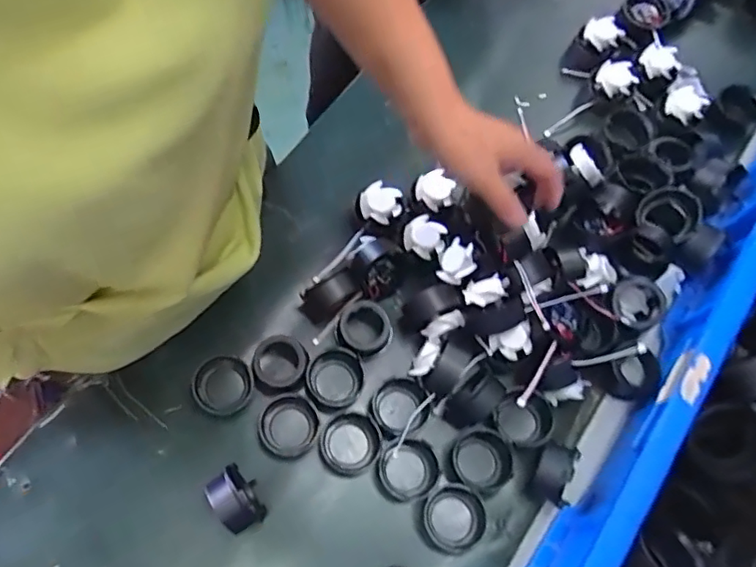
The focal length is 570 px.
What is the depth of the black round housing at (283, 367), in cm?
53.7
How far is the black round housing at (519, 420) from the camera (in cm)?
52.0
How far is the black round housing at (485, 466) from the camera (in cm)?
52.1
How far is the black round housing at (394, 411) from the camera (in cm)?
53.6
